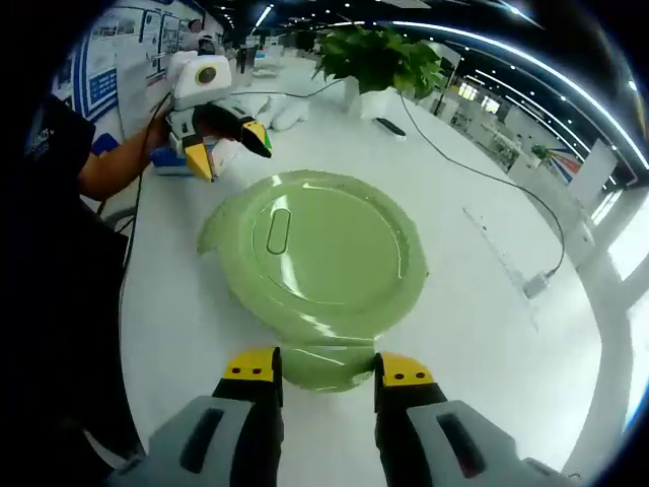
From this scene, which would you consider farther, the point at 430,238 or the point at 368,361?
the point at 430,238

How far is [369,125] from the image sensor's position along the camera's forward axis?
1.756 ft

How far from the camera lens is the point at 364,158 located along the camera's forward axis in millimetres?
396

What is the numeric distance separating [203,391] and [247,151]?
368 mm

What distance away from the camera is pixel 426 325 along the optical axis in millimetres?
213

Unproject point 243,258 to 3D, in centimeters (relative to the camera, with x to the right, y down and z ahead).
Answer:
(-6.1, 0.5, 13.3)

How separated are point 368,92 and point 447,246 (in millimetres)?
477

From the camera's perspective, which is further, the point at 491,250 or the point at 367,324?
the point at 491,250

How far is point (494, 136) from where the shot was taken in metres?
2.729

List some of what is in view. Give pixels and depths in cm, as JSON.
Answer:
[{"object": "round pale-green lidded container", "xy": [316, 252], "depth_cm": 15.0}, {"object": "white tabletop", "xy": [487, 304], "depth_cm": 24.7}]

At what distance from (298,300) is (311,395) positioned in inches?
3.82

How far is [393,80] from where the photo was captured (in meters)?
0.374

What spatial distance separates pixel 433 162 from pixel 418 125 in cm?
33.5

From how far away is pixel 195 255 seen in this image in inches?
7.94

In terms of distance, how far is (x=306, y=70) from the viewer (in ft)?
3.858

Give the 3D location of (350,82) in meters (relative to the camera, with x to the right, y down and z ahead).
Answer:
(0.041, -0.486, 0.484)

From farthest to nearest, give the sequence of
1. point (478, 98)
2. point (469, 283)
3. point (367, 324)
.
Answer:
point (478, 98) > point (469, 283) > point (367, 324)

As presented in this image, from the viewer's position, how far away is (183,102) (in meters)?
0.159
